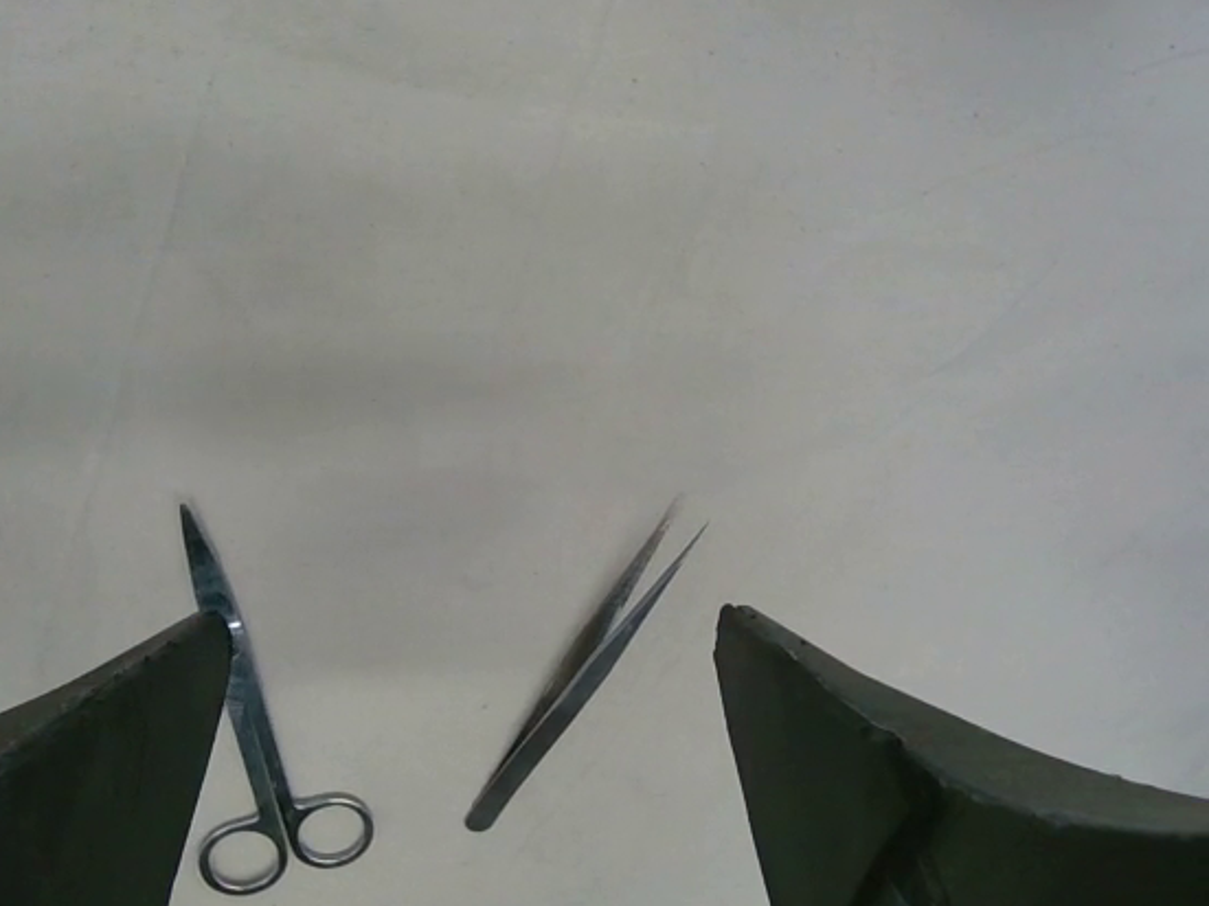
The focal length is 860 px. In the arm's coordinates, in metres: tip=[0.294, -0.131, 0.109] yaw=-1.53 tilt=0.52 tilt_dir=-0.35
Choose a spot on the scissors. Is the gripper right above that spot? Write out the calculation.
Scissors: pixel (279, 814)
Spot straight below the gripper: (412, 445)
Error right in the picture ≈ -0.046 m
Error up in the picture ≈ -0.120 m
Picture right, in the arm's axes = (cos(yaw), sin(yaw)) = (cos(-1.53), sin(-1.53)) = (0.041, -0.999)
Picture up, in the arm's axes = (-sin(yaw), cos(yaw)) = (0.999, 0.041)
Move = error right · picture right + error up · picture up = -0.046 · (0.041, -0.999) + (-0.120) · (0.999, 0.041) = (-0.122, 0.041) m
Target = tip + move = (0.294, -0.131) + (-0.122, 0.041) = (0.172, -0.090) m
Length of the move = √((-0.122)² + 0.041²) = 0.129 m
Lined up (within 0.02 m)? 0.129 ≥ 0.02, so no
